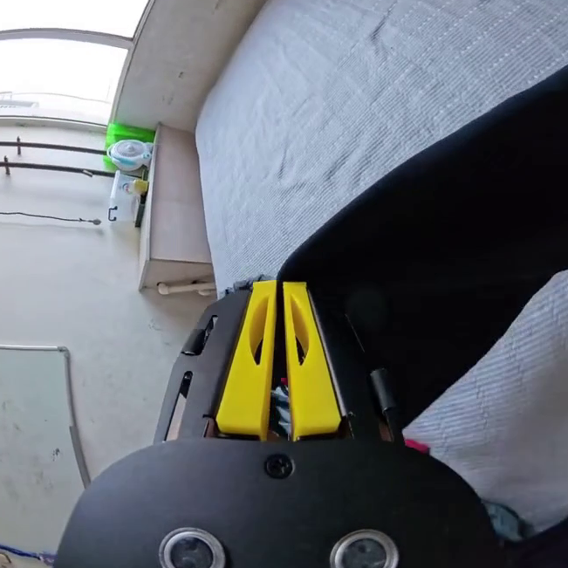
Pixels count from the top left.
Question: Quick check: how far is the spot at pixel (319, 188) from the spot at pixel (189, 134)? [meters] Roughly is fine.
Answer: 1.7 m

Question: Depth of the spot at pixel (146, 429) from the viewer? [meters] Roughly is fine.
Answer: 1.0 m

Question: So how far away from us is the spot at pixel (189, 134) in this picture? [meters] Roughly is fine.
Answer: 1.7 m

Question: How far is the spot at pixel (110, 250) away from the spot at pixel (184, 162)? [meters] Roughly is fine.
Answer: 0.8 m

Question: Is the spot at pixel (184, 162) farther from the camera than the spot at pixel (156, 403)? Return a boolean.
Answer: true

